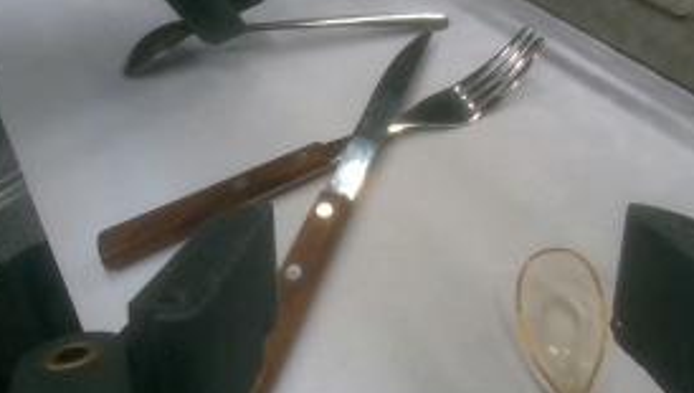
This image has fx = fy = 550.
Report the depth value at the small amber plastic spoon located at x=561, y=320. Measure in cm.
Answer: 17.3 centimetres
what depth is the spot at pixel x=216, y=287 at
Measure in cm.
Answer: 7.4 centimetres
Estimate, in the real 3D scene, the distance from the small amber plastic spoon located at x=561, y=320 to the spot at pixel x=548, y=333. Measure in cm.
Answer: 0.6 centimetres
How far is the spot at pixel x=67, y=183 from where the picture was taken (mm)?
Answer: 268 millimetres
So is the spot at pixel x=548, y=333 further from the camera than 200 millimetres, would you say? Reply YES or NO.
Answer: NO
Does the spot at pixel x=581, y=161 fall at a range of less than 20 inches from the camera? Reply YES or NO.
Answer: YES
